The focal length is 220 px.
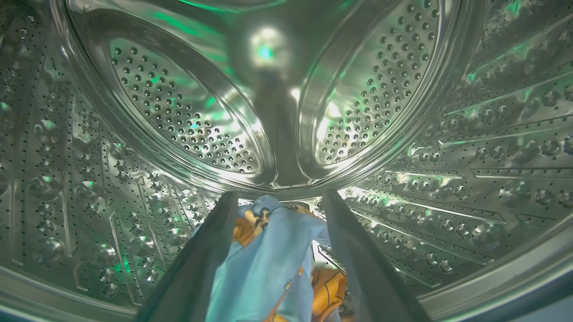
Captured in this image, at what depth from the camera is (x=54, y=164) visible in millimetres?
195

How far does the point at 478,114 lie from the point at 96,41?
39.4 centimetres

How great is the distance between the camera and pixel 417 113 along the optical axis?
270 mm

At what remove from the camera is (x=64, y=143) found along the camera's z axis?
20.8cm

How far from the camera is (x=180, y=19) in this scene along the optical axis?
227 mm

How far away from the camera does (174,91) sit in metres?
0.276

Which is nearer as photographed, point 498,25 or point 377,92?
point 498,25

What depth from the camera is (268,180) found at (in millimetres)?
351

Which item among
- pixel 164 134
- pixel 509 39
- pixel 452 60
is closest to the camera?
pixel 509 39

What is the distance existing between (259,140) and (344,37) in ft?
0.558

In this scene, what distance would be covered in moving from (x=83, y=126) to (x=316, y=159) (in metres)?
0.283

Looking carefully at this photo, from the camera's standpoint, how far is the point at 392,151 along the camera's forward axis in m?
0.290

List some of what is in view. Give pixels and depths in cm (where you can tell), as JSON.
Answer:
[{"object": "steel drum", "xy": [156, 112], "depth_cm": 28.3}, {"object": "light blue garment", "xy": [268, 263]}]

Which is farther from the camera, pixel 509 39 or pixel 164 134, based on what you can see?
pixel 164 134

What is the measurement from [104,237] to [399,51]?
0.368m

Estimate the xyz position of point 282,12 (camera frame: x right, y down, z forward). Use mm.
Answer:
(-2, -149, 227)

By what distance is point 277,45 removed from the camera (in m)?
0.248

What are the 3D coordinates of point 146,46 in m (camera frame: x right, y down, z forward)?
(-0.155, -0.122, 0.243)
